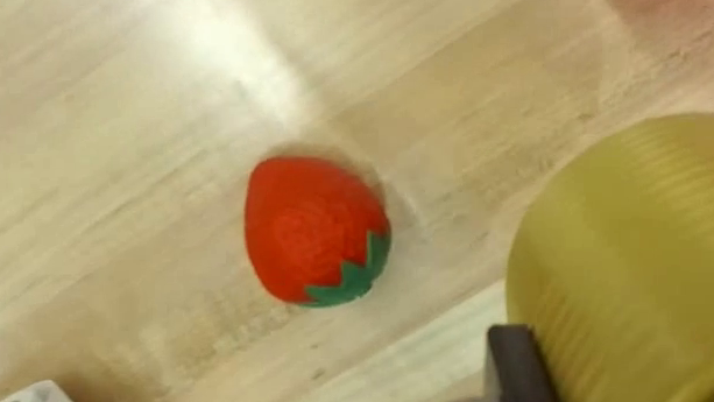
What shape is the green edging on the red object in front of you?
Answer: The green edging is jagged, with a row of pointed, zigzag tips.
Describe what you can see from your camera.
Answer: A toy strawberry, red with a green top, lies on a pale wooden surface with a bright streak of reflected light. A ridged, yellowish rounded piece and a dark part come in from the right side. A bit of something white shows at the bottom left corner.
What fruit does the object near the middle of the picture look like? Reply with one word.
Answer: Strawberry
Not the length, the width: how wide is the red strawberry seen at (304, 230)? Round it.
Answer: 4 cm
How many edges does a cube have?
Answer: A cube has twelve edges.
